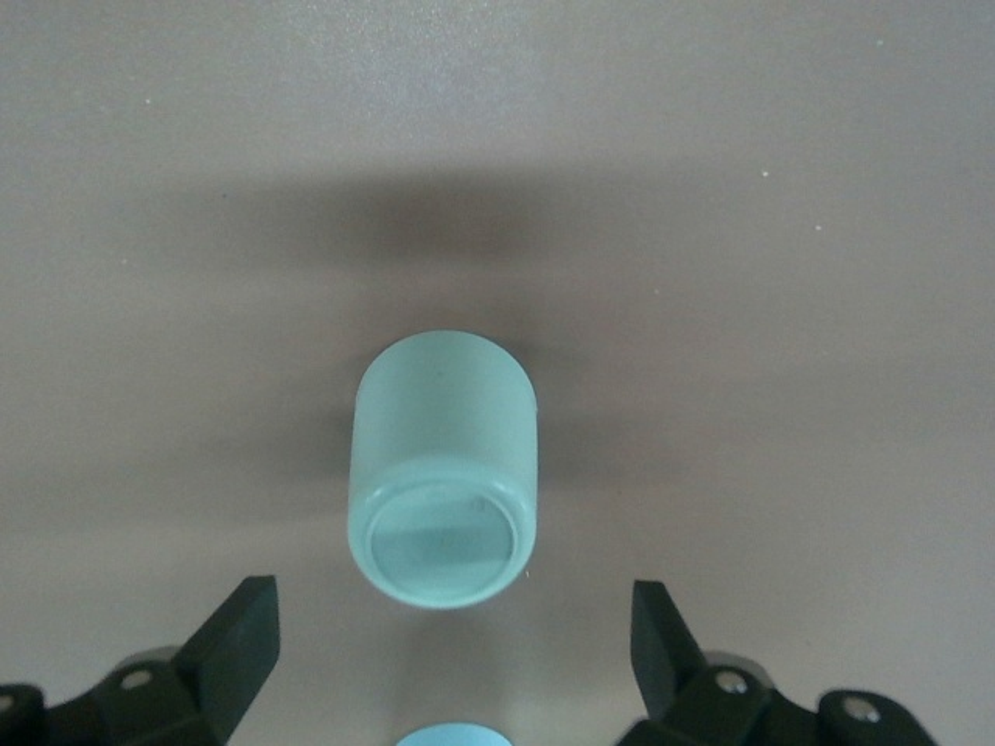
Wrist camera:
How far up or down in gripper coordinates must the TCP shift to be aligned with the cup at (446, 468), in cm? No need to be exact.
The gripper should go 3 cm up.

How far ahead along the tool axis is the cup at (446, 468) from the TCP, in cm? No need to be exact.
Estimated 1 cm.

